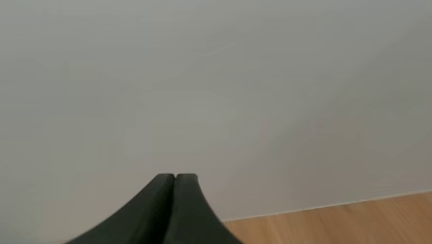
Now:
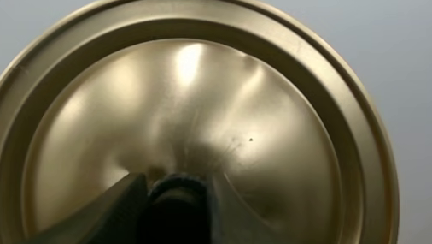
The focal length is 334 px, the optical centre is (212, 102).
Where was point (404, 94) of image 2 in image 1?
out of view
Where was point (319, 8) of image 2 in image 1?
out of view
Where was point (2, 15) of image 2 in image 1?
out of view
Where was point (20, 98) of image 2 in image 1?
out of view
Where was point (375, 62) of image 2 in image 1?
out of view
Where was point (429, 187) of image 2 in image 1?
out of view
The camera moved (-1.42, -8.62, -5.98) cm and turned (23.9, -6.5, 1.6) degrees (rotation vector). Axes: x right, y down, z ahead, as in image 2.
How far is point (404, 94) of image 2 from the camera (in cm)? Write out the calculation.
Match in image 1: out of view, so can't triangulate
Depth ≈ 44.0 cm
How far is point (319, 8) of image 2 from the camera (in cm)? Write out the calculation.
Match in image 1: out of view, so can't triangulate
Depth ≈ 44.4 cm
